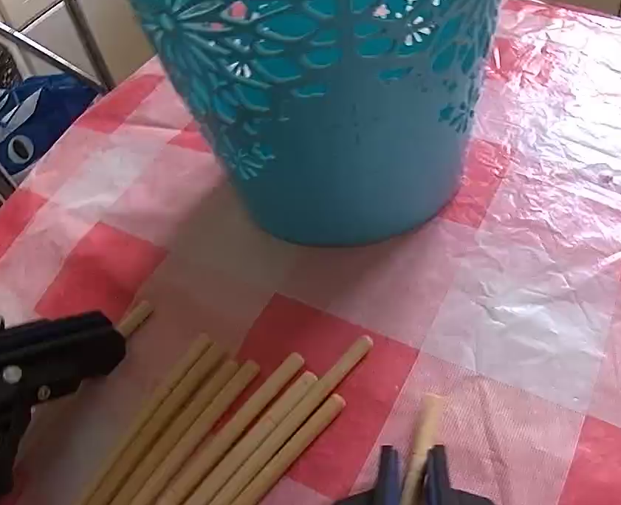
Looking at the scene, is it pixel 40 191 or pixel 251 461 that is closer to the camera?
pixel 251 461

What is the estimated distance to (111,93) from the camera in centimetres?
30.0

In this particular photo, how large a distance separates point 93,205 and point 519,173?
0.681 ft

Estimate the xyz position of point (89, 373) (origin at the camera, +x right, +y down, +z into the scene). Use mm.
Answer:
(-81, 38, 146)

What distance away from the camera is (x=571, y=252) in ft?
0.490

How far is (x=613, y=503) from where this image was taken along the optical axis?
9.3 centimetres

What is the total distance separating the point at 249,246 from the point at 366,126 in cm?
7.6

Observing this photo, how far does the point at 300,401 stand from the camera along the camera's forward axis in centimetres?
13.4

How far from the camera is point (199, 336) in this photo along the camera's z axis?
0.526ft

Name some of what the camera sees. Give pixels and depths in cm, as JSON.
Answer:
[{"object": "basket", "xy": [325, 77], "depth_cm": 11.0}, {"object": "single stick", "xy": [425, 429], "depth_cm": 12.2}]

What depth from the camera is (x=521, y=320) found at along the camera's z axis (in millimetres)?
137

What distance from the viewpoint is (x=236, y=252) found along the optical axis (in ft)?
0.592

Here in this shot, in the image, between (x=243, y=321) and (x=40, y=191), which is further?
(x=40, y=191)

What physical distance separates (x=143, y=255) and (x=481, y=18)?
6.19 inches

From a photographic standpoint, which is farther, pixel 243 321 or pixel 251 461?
pixel 243 321

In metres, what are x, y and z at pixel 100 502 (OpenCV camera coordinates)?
(-0.077, 0.078, 0.127)

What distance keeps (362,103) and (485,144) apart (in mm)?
99

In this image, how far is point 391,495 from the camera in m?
0.089
